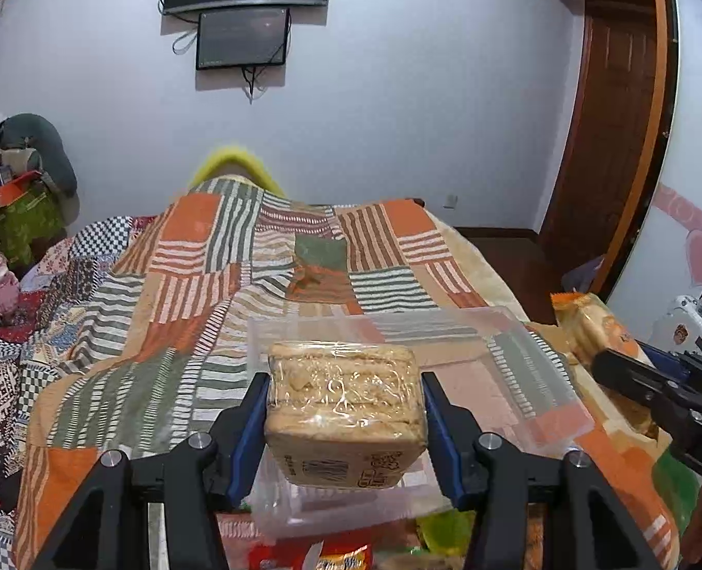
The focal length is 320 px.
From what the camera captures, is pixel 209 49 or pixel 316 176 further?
pixel 316 176

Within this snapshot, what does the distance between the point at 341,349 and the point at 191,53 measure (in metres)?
1.559

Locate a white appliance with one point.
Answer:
(698, 326)

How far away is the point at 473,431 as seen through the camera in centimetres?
7.8

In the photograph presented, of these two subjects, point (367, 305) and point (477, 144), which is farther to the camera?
point (477, 144)

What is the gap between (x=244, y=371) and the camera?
0.972 ft

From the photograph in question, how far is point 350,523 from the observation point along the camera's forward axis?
170 mm

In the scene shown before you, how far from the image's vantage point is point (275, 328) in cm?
25.0

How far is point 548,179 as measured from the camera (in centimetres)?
193.5

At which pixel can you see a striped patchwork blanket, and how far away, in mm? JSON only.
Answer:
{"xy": [192, 295], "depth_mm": 517}

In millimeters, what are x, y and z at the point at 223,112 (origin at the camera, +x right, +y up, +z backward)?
(-581, 802, -1224)

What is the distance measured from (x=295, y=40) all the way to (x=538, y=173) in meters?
1.810

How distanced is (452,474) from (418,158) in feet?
5.845

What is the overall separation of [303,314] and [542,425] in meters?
0.351

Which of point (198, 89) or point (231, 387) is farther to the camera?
point (198, 89)

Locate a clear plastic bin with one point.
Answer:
(528,357)

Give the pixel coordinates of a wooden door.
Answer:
[615,120]

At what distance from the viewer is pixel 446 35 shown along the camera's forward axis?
123.1 cm

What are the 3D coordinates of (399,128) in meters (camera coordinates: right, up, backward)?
(0.256, 0.824, -1.513)

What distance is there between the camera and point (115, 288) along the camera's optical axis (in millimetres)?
469

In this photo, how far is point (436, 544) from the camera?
14.7cm
